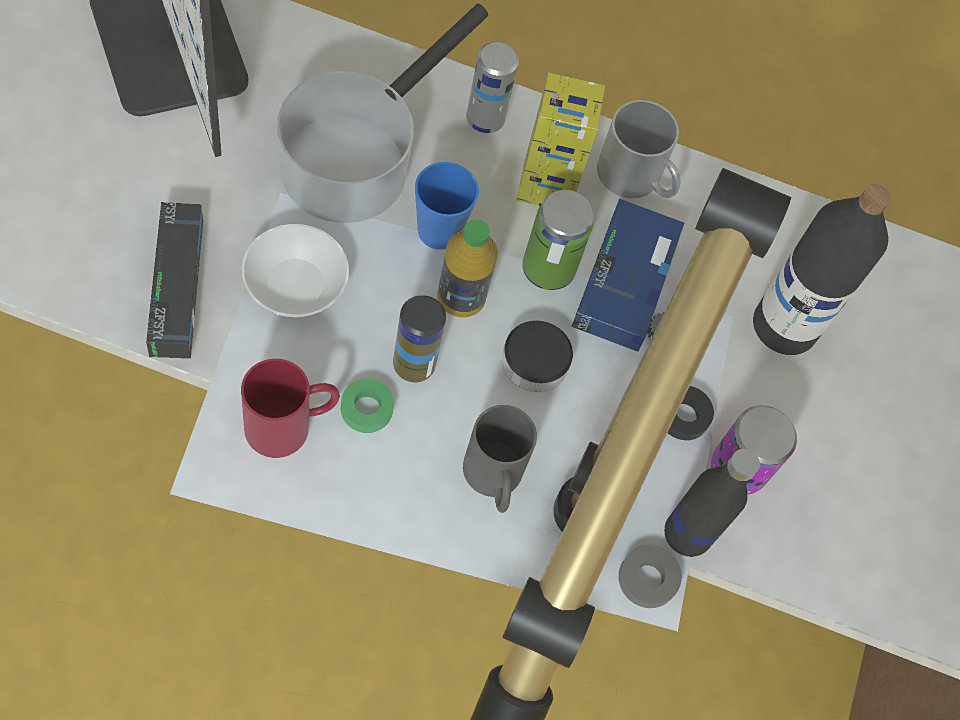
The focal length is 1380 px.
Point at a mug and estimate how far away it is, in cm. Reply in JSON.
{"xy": [643, 137], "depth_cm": 185.1}
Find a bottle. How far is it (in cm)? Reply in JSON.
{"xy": [467, 270], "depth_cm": 162.6}
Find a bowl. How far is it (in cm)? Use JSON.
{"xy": [295, 270], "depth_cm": 172.4}
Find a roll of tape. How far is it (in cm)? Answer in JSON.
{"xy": [701, 420], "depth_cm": 168.6}
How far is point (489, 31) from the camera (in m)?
2.715
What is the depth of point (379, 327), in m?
1.708
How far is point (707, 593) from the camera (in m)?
2.267
